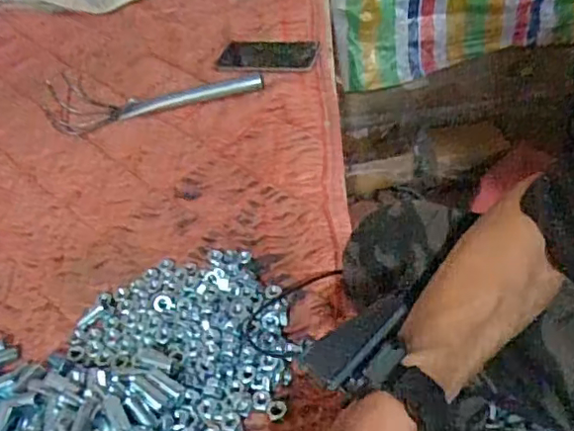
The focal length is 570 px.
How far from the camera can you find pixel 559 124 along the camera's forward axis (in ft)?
4.011

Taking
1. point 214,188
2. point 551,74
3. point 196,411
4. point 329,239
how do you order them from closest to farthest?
point 196,411 < point 329,239 < point 214,188 < point 551,74

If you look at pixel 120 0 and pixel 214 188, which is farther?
pixel 120 0

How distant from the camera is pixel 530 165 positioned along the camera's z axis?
1278 millimetres

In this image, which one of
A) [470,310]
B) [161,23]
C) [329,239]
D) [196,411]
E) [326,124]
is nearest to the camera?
[470,310]

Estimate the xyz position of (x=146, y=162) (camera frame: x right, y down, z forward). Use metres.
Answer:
(-0.177, -0.067, 0.727)

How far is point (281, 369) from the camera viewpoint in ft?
1.634

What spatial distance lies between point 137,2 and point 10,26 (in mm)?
219

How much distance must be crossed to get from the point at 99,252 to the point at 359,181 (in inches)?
31.08

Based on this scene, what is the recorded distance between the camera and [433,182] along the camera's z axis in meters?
1.341

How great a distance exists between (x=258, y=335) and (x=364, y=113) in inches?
34.89

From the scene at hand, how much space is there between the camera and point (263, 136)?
0.744 m

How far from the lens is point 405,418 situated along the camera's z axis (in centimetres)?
32.8

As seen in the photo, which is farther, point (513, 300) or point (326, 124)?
point (326, 124)

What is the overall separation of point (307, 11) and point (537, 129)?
64.1 cm

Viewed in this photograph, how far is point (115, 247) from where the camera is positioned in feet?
2.066

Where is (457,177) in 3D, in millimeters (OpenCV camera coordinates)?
(394, -88, 1326)

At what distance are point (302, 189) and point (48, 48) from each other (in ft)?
1.790

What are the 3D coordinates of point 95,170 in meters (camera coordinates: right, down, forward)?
(-0.241, -0.057, 0.723)

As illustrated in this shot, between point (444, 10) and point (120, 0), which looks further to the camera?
point (444, 10)

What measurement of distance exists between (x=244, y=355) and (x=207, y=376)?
0.122ft

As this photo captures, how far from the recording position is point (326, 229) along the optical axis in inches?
24.11

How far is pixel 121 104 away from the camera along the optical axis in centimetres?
83.0
